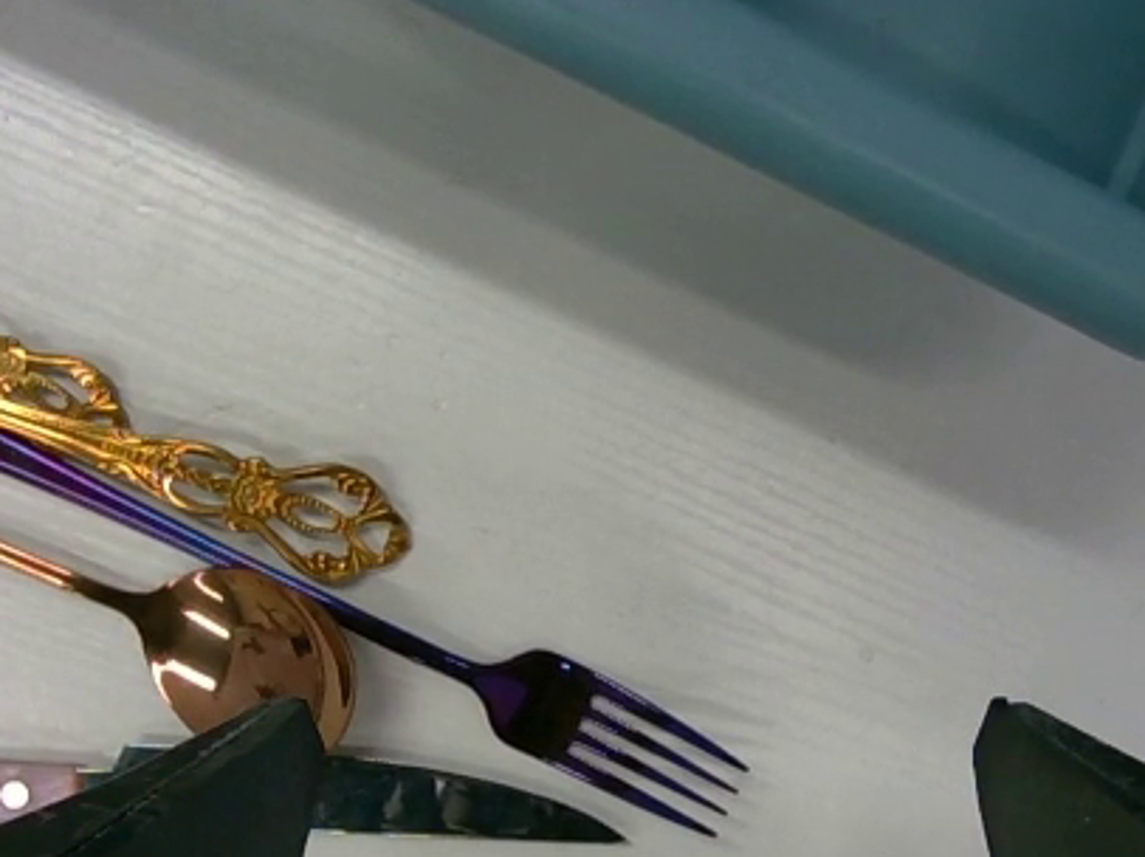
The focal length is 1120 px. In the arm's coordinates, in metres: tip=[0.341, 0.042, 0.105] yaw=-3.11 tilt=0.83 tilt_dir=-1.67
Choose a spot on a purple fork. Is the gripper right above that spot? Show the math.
Purple fork: pixel (593, 717)
Where the gripper would land: (584, 645)
Error right in the picture: about 0.002 m
Error up in the picture: about -0.016 m
Picture right, in the arm's axes = (cos(yaw), sin(yaw)) = (cos(-3.11), sin(-3.11)) = (-1.000, -0.032)
Picture up, in the arm's axes = (-sin(yaw), cos(yaw)) = (0.032, -1.000)
Move = error right * picture right + error up * picture up = 0.002 * (-1.000, -0.032) + (-0.016) * (0.032, -1.000) = (-0.003, 0.016) m
Goal = tip + move = (0.341, 0.042) + (-0.003, 0.016) = (0.338, 0.058) m
Length of the move = sqrt((-0.003)^2 + 0.016^2) = 0.016 m
Lined up (within 0.02 m)? 0.016 < 0.02, so yes
